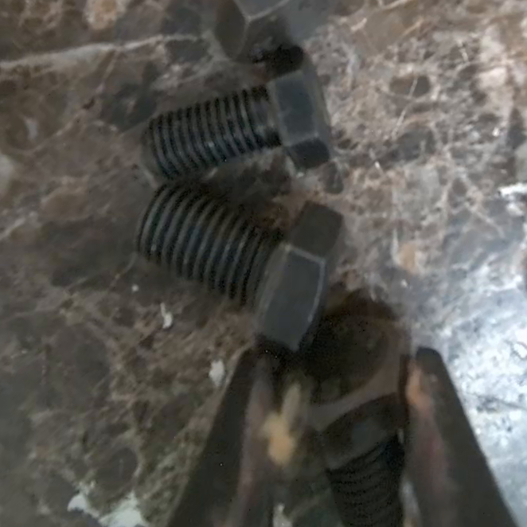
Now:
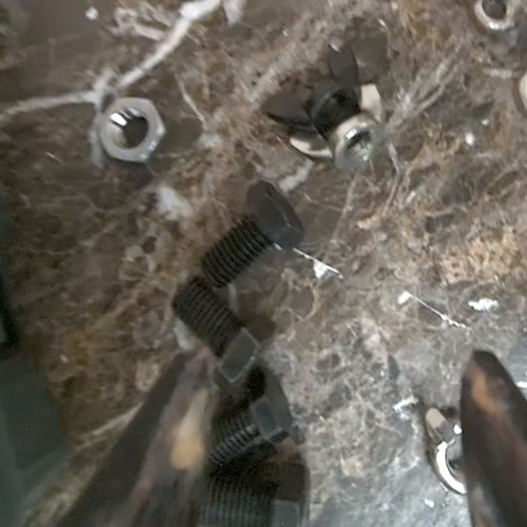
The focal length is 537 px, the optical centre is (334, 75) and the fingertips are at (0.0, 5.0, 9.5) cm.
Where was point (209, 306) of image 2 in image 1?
out of view
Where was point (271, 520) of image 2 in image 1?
[266, 277]
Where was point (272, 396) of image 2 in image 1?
[311, 84]
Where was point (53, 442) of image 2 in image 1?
out of view
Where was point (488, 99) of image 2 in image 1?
out of view
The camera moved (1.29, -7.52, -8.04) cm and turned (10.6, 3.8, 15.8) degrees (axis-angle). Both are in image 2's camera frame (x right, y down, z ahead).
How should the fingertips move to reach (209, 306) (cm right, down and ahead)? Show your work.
Same point in image 1: out of view, so can't triangulate
Depth ≈ 17.6 cm
Right of the camera ≈ -4.1 cm
Down from the camera ≈ 7.1 cm
From the fingertips = (right, down, depth) − fingertips = (-4.1, 7.1, 17.6) − (0.0, 5.0, 9.5) = (-4.1, 2.1, 8.1) cm
Is that point where the fingertips would close? no
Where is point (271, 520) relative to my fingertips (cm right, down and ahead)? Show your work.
Same point in image 1: (266, 277)
Lens distortion: small, but non-square pixels can throw off triangulation
Depth ≈ 15.8 cm
Right of the camera ≈ -1.9 cm
Down from the camera ≈ 12.3 cm
From the fingertips = (right, down, depth) − fingertips = (-1.9, 12.3, 15.8) − (0.0, 5.0, 9.5) = (-1.9, 7.3, 6.3) cm
Is that point where the fingertips would close? no
